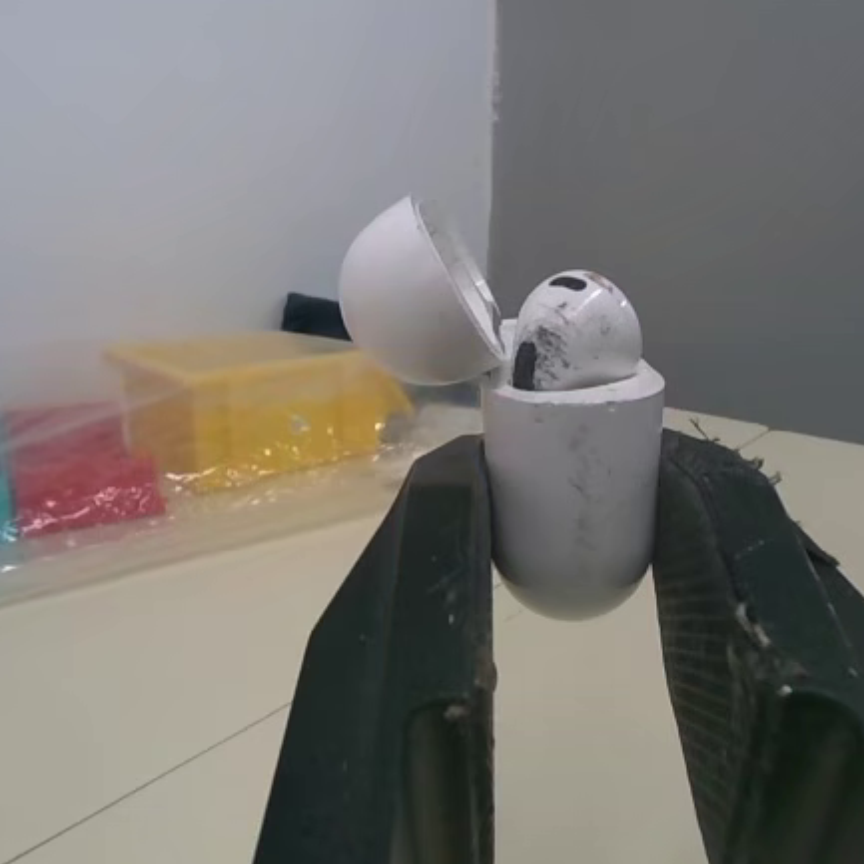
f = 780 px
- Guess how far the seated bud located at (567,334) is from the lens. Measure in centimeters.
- Roughly 8.2 cm
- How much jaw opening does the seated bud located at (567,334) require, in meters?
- Roughly 0.013 m
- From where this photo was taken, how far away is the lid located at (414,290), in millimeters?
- Roughly 80 mm
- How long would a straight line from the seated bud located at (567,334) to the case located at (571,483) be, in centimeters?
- Roughly 1.6 cm
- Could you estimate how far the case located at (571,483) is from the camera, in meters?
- Roughly 0.081 m
